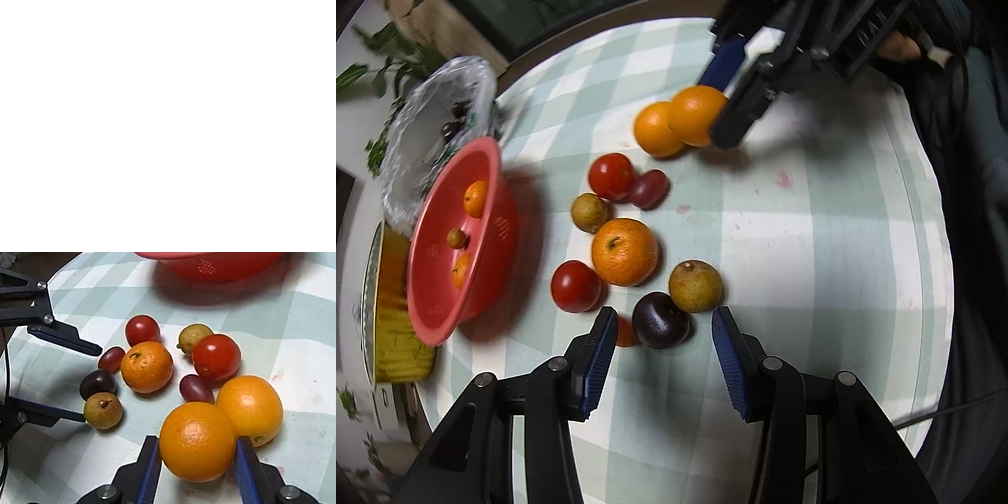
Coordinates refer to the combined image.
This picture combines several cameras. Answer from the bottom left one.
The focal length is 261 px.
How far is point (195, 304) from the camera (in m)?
0.240
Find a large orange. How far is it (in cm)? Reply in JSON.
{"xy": [198, 442], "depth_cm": 10.6}
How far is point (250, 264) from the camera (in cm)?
21.4
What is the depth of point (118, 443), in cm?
17.8
